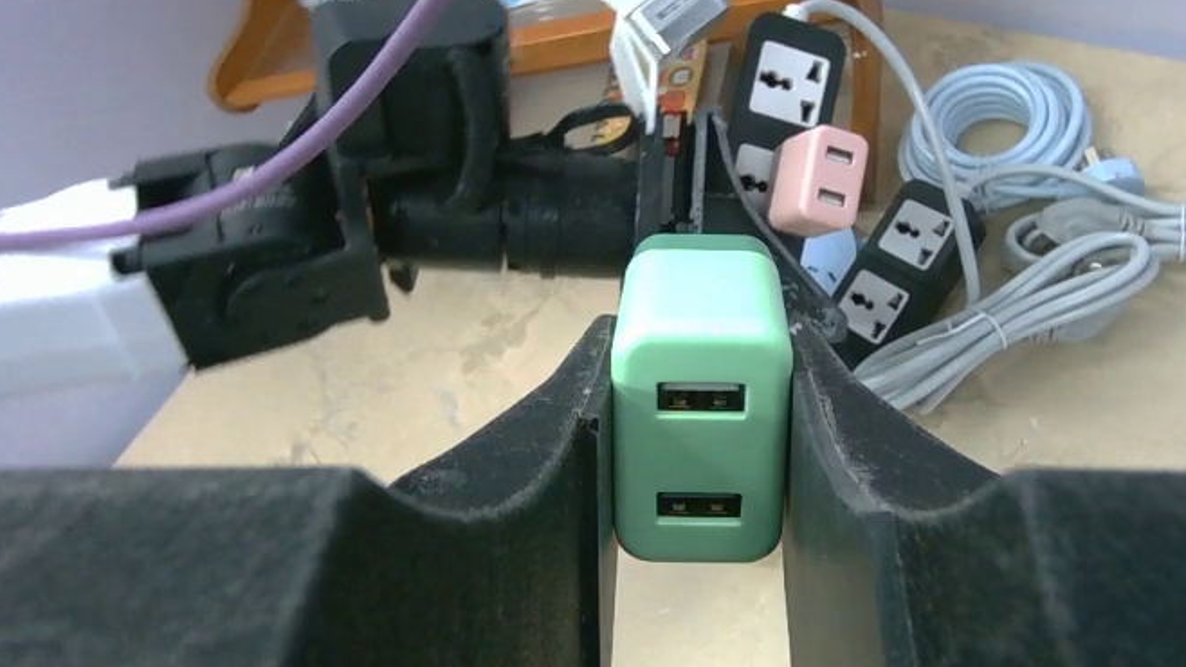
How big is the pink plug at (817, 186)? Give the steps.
Real span ≈ 4.6 cm
Edges: (810, 237), (826, 125)
Span in pixels = √((826 - 810)² + (237 - 125)²) = 113 px
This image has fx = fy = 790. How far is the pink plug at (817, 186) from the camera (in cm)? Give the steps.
Distance from the camera = focal length · real span / span in pixels = 790 · 4.6 / 113 = 32.2 cm
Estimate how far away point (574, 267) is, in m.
0.342
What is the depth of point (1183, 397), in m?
0.408
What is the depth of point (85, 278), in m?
0.257
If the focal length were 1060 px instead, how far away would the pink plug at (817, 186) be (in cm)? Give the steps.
Distance from the camera = focal length · real span / span in pixels = 1060 · 4.6 / 113 = 43.2 cm
